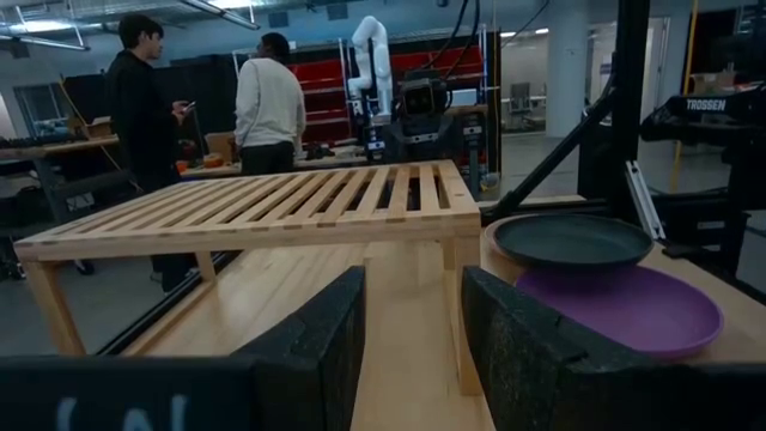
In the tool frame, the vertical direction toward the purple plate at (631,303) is down.
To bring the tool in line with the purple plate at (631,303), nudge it right.
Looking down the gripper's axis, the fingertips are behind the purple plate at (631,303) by 0.285 meters.
